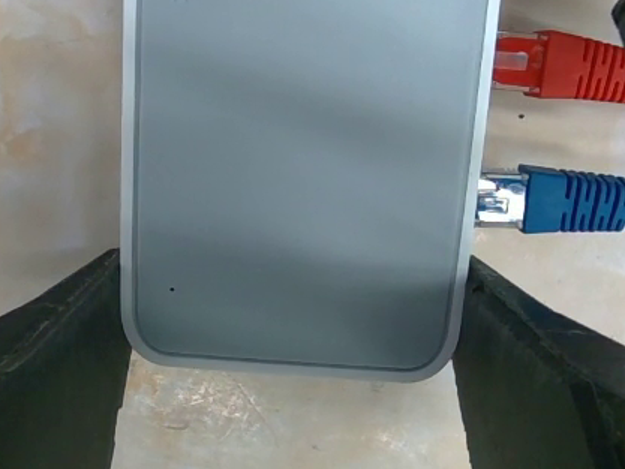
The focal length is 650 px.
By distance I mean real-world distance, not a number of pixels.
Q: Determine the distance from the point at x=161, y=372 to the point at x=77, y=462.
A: 0.053 m
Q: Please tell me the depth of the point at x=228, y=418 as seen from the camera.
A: 0.167 m
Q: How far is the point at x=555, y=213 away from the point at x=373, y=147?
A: 0.042 m
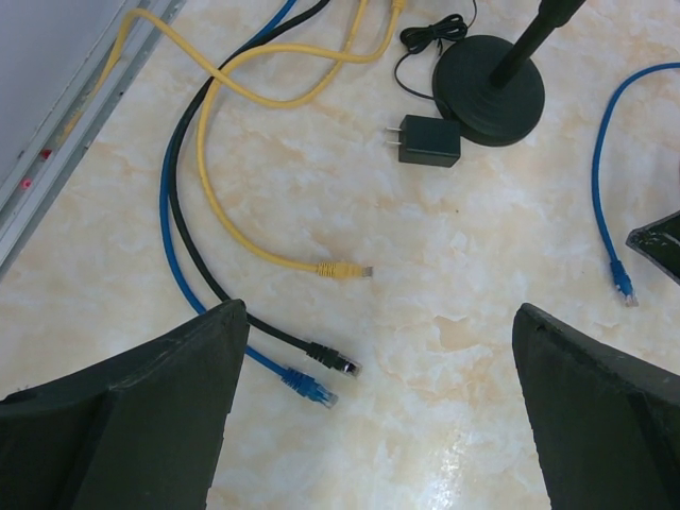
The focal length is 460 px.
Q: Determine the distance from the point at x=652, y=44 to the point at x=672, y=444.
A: 0.566 m
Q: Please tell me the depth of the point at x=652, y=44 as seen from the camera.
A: 0.472 m
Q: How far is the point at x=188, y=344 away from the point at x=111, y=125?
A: 0.325 m
